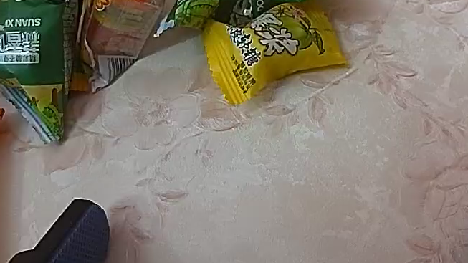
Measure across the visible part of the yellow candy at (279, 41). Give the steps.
Actual span ≈ 4.5 cm
Edge pixels: (208, 68), (331, 23)
Span in the image = √((331 - 208)² + (68 - 23)²) = 131 px
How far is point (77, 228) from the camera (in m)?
0.089
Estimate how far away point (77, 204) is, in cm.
9.8
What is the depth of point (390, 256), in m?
0.107
